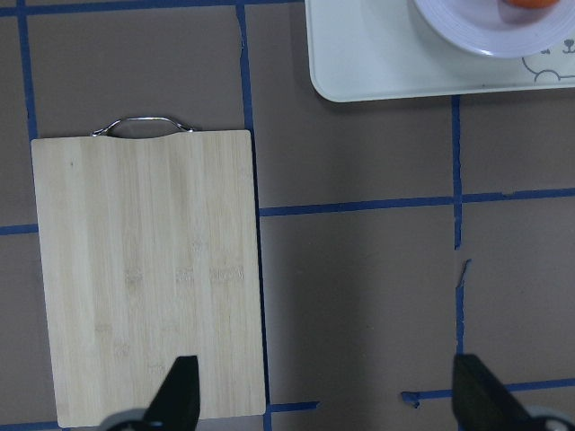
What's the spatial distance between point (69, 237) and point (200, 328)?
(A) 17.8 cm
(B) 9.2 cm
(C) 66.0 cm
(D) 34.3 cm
A
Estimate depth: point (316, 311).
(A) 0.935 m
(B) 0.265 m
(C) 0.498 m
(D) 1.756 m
C
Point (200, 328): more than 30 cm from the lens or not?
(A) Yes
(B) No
A
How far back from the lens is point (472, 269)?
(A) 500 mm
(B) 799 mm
A
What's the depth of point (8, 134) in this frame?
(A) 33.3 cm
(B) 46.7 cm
B
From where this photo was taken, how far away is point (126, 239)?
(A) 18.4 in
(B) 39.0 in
A
